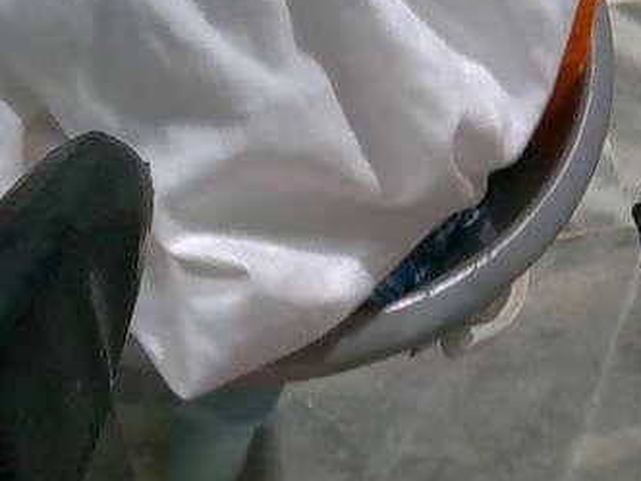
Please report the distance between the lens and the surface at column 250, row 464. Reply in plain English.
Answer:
Around 795 mm.
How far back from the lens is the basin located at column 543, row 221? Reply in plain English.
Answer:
Roughly 274 mm.
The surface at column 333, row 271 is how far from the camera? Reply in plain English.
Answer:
It's about 213 mm away.
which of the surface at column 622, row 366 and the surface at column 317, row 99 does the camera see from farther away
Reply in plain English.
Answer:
Probably the surface at column 622, row 366.
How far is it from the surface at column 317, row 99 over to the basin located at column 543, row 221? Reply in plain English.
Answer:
roughly 118 mm
